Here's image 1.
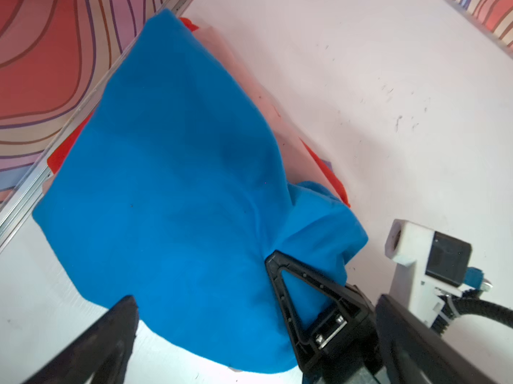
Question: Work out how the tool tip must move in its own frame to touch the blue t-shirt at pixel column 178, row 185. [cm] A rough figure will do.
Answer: 5 centimeters left, 1 centimeter up, 8 centimeters forward

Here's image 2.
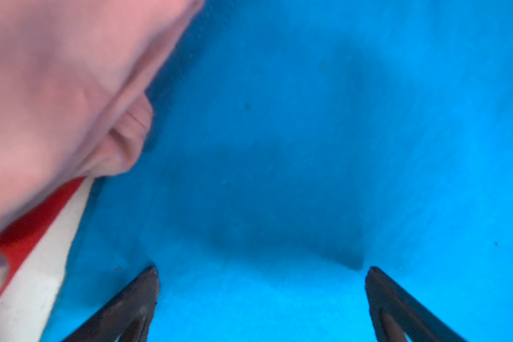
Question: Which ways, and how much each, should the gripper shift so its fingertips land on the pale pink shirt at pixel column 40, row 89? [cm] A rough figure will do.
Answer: 4 centimeters left, 8 centimeters up, 2 centimeters back

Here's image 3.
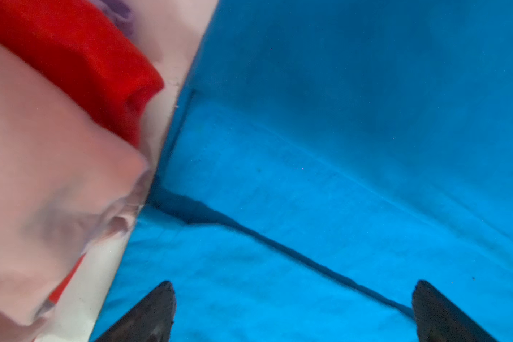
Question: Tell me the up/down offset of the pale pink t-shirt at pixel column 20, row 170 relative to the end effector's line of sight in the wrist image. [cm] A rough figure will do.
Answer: 6 centimeters up

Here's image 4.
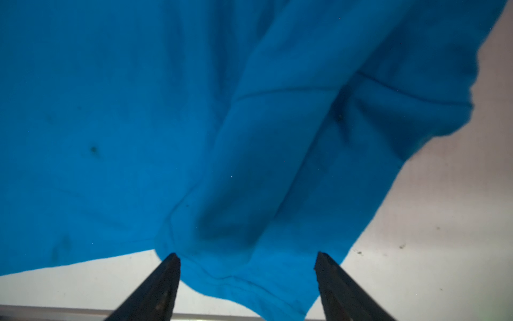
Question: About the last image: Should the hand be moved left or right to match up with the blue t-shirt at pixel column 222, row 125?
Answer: left

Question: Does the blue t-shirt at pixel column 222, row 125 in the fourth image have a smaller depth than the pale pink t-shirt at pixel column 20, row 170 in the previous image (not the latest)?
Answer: no

